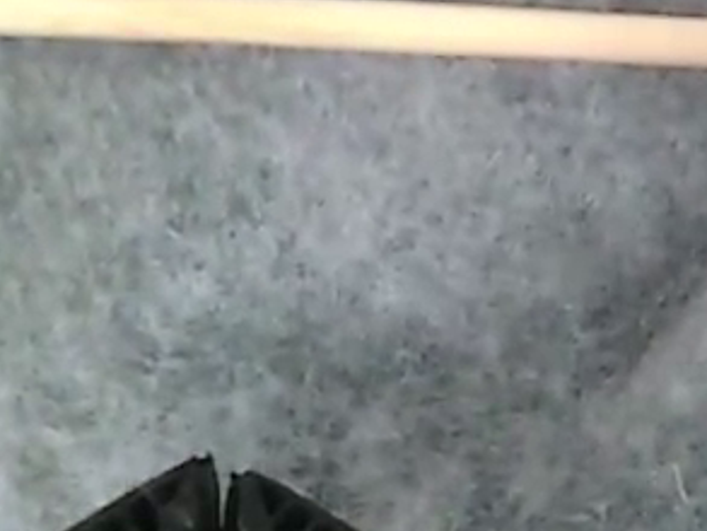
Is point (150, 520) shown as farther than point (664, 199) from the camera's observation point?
No

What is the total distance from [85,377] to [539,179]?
0.061 m

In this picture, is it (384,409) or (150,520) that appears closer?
(150,520)

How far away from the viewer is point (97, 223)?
0.128 metres

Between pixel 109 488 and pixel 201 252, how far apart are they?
0.101ft

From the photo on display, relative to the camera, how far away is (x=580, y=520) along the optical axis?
144mm

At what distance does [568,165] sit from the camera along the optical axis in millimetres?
140

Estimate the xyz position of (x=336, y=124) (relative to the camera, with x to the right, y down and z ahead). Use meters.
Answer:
(-0.002, -0.017, 0.133)

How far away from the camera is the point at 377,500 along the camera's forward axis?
13.8cm

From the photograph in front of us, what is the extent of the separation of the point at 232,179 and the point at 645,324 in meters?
0.056

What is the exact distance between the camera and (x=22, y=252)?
126 millimetres

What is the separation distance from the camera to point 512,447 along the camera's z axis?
0.141 meters

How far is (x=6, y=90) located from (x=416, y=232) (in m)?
0.052

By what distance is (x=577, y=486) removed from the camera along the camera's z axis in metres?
0.143

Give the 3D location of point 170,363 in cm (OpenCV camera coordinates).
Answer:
(-2.2, 1.2, 13.1)

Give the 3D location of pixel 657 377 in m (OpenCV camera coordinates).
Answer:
(0.039, 0.014, 0.144)

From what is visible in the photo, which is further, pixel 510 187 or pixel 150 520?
pixel 510 187

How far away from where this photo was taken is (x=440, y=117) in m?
0.136

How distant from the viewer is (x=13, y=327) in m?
0.127

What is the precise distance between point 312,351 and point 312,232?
1.5 centimetres

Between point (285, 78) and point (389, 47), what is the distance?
0.50 inches
